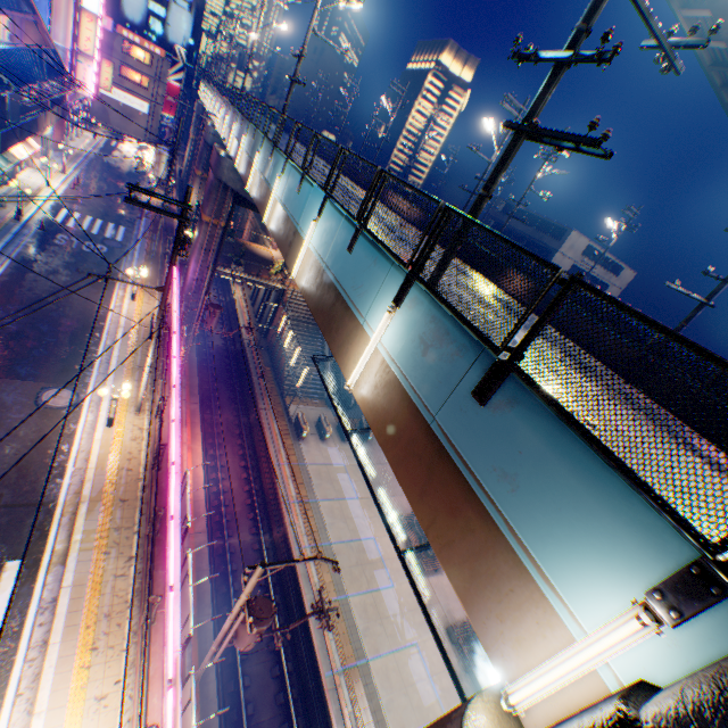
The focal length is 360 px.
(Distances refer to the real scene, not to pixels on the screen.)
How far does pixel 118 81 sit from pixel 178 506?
6815 cm

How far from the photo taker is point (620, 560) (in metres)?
3.19

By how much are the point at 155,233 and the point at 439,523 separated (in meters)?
35.7

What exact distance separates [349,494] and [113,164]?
4614 centimetres

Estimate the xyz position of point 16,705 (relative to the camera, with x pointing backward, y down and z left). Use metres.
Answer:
(-8.34, 7.83, 7.96)

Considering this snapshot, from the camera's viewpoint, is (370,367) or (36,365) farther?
(36,365)

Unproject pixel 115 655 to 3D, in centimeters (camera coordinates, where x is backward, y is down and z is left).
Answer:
(-957, 767, 653)

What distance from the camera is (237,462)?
83.0ft

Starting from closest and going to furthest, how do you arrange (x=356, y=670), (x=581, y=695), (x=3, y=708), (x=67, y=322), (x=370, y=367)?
(x=581, y=695)
(x=370, y=367)
(x=3, y=708)
(x=356, y=670)
(x=67, y=322)

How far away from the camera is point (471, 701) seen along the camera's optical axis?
12.2 feet

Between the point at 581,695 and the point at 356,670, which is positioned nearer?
the point at 581,695

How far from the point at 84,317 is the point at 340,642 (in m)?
21.4

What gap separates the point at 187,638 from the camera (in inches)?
439

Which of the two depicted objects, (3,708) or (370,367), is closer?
(370,367)

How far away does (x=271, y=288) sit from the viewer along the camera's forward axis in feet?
115

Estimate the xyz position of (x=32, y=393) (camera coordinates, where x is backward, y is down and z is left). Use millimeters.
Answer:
(-14742, 1175, 13429)

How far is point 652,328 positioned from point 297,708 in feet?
68.9

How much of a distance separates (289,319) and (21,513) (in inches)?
977

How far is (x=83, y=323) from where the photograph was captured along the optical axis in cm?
1923

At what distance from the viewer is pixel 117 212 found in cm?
3238

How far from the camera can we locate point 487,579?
4.25 m

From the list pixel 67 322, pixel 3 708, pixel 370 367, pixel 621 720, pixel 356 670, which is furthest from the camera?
pixel 67 322

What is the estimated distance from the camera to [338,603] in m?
19.4
